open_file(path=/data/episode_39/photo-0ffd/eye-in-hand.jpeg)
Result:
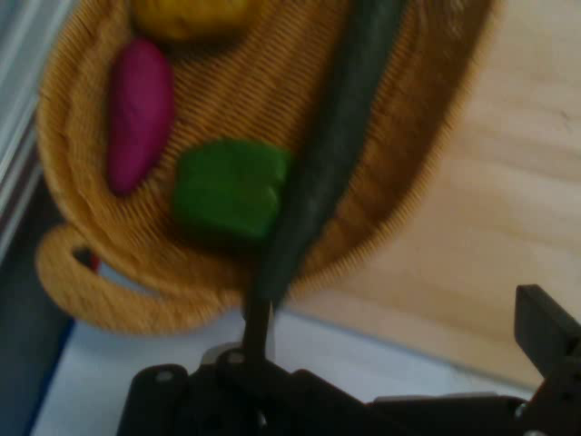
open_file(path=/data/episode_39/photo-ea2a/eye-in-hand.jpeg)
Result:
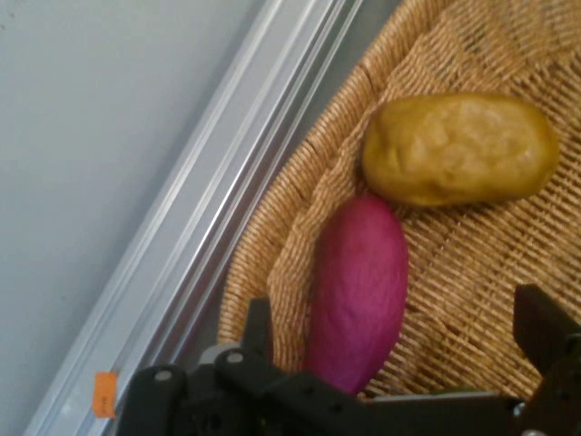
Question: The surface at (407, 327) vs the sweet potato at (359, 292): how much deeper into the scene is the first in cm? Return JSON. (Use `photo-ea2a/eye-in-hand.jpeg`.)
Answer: {"estimate_cm": 3.7}

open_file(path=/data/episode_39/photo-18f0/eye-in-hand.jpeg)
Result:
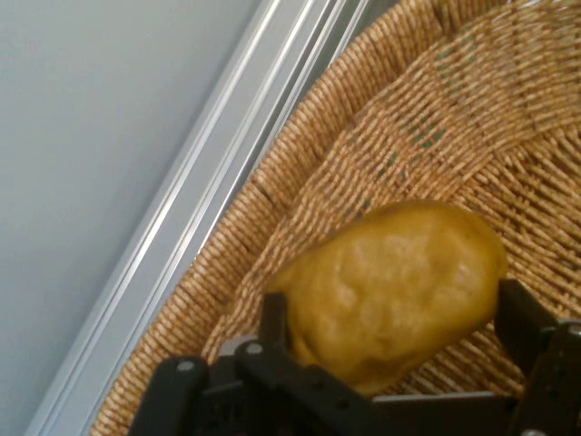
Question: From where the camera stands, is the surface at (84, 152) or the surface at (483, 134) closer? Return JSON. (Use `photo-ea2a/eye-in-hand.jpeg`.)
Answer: {"estimate": "surface at (483, 134)"}

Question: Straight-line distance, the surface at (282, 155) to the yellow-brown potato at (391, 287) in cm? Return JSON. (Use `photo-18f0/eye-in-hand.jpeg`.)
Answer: {"estimate_cm": 6.7}

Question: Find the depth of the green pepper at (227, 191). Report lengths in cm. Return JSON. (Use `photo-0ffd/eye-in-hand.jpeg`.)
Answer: {"estimate_cm": 34.4}

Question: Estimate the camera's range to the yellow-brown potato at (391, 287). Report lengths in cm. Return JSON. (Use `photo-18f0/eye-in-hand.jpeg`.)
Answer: {"estimate_cm": 16.5}

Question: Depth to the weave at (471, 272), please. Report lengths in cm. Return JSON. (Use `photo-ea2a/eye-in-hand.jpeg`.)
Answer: {"estimate_cm": 28.3}

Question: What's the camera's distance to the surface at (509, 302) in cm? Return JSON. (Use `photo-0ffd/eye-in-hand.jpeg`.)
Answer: {"estimate_cm": 36.2}

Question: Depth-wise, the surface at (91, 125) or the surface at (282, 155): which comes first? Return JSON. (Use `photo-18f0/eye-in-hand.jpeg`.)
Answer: {"estimate": "surface at (282, 155)"}

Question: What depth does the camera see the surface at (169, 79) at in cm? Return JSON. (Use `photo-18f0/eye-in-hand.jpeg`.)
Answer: {"estimate_cm": 42.1}

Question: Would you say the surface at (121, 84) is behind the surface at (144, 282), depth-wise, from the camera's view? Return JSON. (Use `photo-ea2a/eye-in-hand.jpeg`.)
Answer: {"estimate": true}

